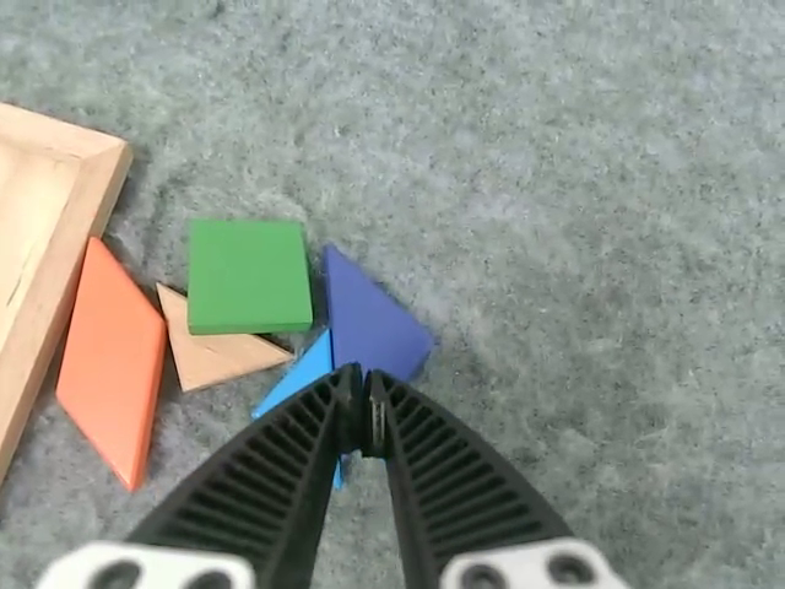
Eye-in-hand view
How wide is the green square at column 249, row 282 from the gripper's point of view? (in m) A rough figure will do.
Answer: about 0.03 m
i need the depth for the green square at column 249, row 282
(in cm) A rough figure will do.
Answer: about 17 cm
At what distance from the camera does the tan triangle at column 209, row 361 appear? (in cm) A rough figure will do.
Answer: about 16 cm
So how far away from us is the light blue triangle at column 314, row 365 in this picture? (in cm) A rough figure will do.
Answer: about 17 cm
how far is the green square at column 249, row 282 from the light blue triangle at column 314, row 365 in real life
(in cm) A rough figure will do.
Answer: about 3 cm
